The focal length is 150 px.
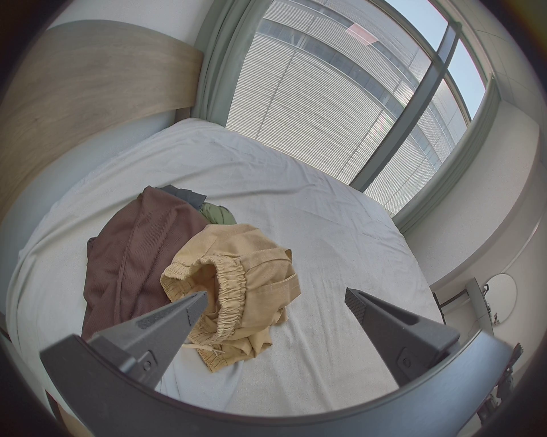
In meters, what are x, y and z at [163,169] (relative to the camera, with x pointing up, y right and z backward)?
(0.165, -0.365, -0.409)

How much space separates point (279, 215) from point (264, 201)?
0.075m

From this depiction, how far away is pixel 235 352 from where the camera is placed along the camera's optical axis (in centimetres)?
16.0

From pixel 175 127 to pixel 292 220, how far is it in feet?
2.712

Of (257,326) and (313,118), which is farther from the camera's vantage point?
(313,118)

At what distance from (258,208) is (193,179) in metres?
0.238

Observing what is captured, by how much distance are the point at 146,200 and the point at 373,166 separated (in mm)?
1616

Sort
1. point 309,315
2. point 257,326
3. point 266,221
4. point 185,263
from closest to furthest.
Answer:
point 257,326 < point 185,263 < point 309,315 < point 266,221

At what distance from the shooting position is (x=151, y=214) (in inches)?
9.45

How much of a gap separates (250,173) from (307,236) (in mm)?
352

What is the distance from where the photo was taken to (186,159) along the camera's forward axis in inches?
19.56

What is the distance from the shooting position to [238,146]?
2.595 feet

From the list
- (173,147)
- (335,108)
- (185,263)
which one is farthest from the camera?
(335,108)

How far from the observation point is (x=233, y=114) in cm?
96.5

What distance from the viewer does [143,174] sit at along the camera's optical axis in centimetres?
35.8

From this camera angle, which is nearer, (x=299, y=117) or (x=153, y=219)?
(x=153, y=219)

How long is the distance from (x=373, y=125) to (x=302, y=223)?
1.264 m

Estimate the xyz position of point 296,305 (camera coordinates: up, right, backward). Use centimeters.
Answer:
(-20.3, 5.5, -31.2)

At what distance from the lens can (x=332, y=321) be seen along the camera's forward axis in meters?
0.314

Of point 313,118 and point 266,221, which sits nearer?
point 266,221

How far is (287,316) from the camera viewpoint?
0.280 meters

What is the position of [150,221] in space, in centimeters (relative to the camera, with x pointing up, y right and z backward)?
(-0.5, -23.6, -23.3)

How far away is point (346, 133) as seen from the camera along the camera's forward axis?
3.568 feet
